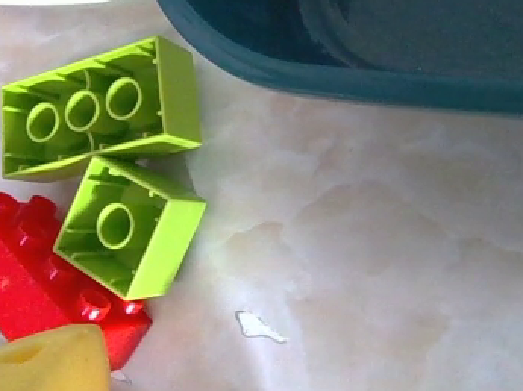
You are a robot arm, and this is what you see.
Quick question, how long is the shiny lime brick at (123, 102)?
=> approx. 6.7 centimeters
What is the distance between the camera and the shiny lime brick at (123, 102)?
=> approx. 18.4 centimeters
